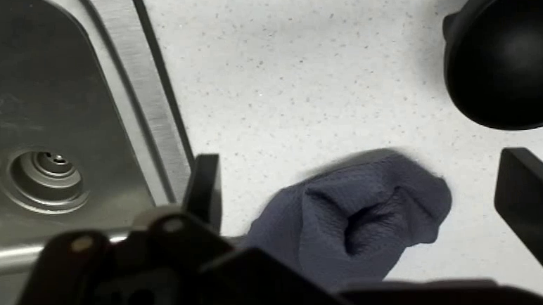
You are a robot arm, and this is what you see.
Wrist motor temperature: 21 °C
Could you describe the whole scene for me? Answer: A crumpled, dark bluish-grey cloth lies on a light speckled counter, with a rounded black object near the top right corner. On the left is part of a metal sink with a round drain. Dark gripper parts show along the bottom and at the sides.
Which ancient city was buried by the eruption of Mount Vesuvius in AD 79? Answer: The Roman city of Pompeii was buried by that eruption.
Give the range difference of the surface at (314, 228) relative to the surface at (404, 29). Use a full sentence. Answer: Relative to the surface at (404, 29), the surface at (314, 228) is further back by 2.6 inches.
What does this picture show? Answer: It shows a crumpled dark cloth on a speckled counter beside a metal sink, with a rounded black object nearby and parts of a black gripper in view.
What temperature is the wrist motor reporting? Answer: 21 °C
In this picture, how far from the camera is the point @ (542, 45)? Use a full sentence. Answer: Relative to the camera, the point @ (542, 45) sits at a depth of 14.2 inches.
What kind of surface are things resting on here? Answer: They are on a pale, speckled countertop.
